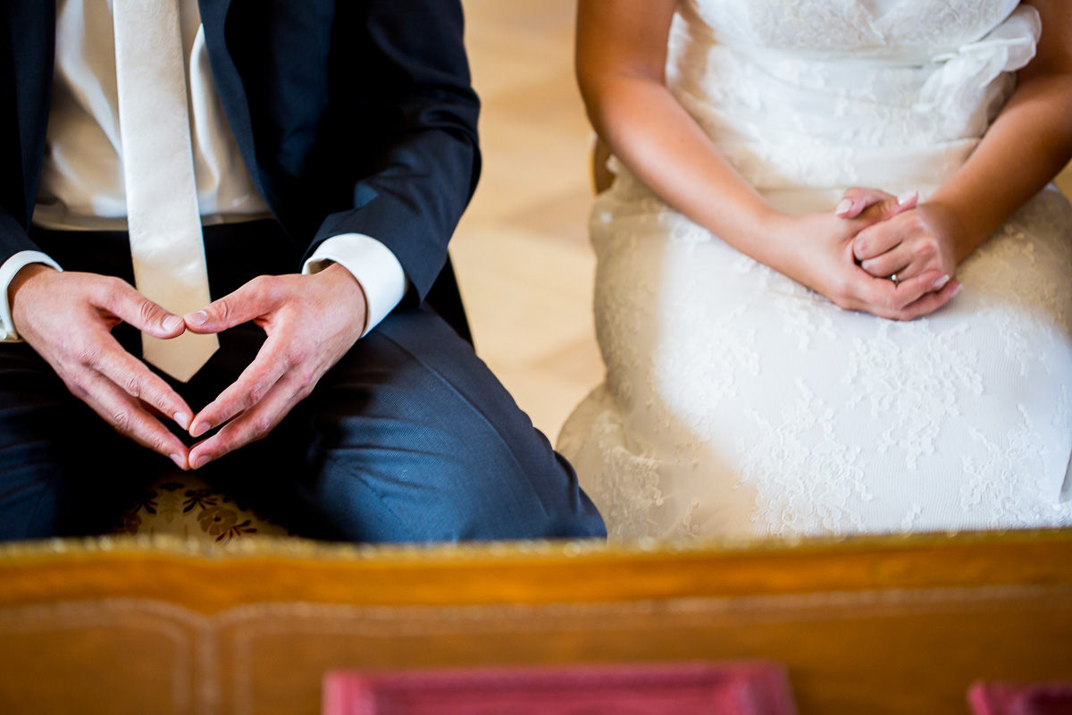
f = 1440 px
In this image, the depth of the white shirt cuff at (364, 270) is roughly 113.5 centimetres.
